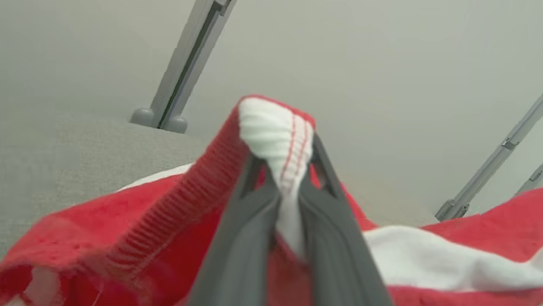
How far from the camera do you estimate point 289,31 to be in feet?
2.434

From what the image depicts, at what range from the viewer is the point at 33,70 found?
627 millimetres

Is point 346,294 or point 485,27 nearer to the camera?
point 346,294

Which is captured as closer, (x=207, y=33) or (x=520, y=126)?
(x=207, y=33)

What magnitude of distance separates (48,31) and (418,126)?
895 mm

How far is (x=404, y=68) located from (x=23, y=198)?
32.58 inches

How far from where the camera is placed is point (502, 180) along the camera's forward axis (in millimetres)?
1256

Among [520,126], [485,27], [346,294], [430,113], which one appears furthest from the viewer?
[520,126]

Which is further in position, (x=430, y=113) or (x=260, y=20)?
(x=430, y=113)

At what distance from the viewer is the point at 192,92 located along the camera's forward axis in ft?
2.464

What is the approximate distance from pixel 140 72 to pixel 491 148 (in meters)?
1.115

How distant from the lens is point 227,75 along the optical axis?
0.755 metres

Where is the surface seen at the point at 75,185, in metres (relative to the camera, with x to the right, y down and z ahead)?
(-0.167, 0.027, 0.335)

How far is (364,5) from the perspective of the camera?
76.0 cm

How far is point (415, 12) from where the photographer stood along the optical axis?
807 mm

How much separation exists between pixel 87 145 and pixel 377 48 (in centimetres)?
66.0

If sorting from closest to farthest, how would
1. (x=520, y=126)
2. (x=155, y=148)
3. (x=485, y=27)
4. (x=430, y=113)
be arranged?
1. (x=155, y=148)
2. (x=485, y=27)
3. (x=430, y=113)
4. (x=520, y=126)

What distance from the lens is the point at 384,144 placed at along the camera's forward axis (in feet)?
3.378

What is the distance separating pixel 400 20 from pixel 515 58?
43.5 cm

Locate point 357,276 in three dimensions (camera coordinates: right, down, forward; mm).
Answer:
(15, 21, 65)

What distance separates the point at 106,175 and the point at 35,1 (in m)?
0.391

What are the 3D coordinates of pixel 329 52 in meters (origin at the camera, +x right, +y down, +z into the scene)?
(0.130, -0.221, 0.801)

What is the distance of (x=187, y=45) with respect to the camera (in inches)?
27.26
